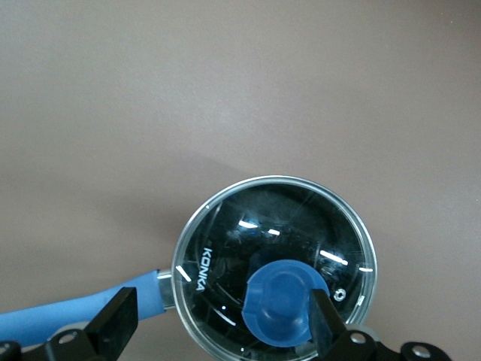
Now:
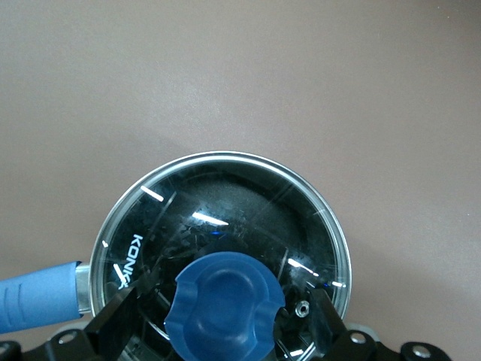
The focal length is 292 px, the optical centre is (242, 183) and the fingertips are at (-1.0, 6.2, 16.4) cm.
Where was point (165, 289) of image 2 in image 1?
[233, 288]
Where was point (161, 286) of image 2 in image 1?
[228, 285]
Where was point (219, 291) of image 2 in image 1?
[278, 288]
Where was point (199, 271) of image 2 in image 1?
[263, 275]
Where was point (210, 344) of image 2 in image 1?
[275, 327]
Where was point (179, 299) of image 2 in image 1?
[250, 296]
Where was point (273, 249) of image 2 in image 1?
[309, 245]
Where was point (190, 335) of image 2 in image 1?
[261, 321]
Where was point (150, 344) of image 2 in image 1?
[212, 325]
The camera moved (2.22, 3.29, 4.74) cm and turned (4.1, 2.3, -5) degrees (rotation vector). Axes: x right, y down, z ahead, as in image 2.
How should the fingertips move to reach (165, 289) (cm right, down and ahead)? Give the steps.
In image 1: (233, 288)
Lens distortion: small
Corrected for the turn = (233, 288) rotated by (-4.1, -2.3, 5) degrees = (210, 311)
Parallax in x = 210 - 165 = 45 px
Pixels from centre = 210 - 242 = -32 px
Depth = (focal length × move right - pixels from centre × move ahead) / parallax = (292 × 2.22 - (-32) × 4.74) / 45 = (648.24 - (-151.68)) / 45 = 799.92 / 45 = 17.8 cm
Right of the camera = (x - centre x) × depth / focal length = (165 - 242) × 17.8 / 292 = -4.7 cm
Down from the camera = (y - centre y) × depth / focal length = (289 - 183) × 17.8 / 292 = 6.5 cm
From the fingertips = (right, down, depth) - fingertips = (-4.7, 6.5, 17.8) - (-1.0, 6.2, 16.4) = (-3.7, 0.3, 1.4) cm
Between the fingers? maybe
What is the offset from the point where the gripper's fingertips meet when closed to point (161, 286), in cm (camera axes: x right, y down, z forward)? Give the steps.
In image 1: (228, 285)
Lens distortion: small
Corrected for the turn = (228, 285) rotated by (-4.1, -2.3, 5) degrees = (206, 307)
Parallax in x = 206 - 161 = 45 px
Pixels from centre = 206 - 242 = -36 px
Depth = (focal length × move right - pixels from centre × move ahead) / parallax = (292 × 2.22 - (-36) × 4.74) / 45 = (648.24 - (-170.64)) / 45 = 818.88 / 45 = 18.2 cm
Right of the camera = (x - centre x) × depth / focal length = (161 - 242) × 18.2 / 292 = -5.0 cm
Down from the camera = (y - centre y) × depth / focal length = (286 - 183) × 18.2 / 292 = 6.4 cm
From the fingertips = (right, down, depth) - fingertips = (-5.0, 6.4, 18.2) - (-1.0, 6.2, 16.4) = (-4.0, 0.2, 1.8) cm
Between the fingers? no
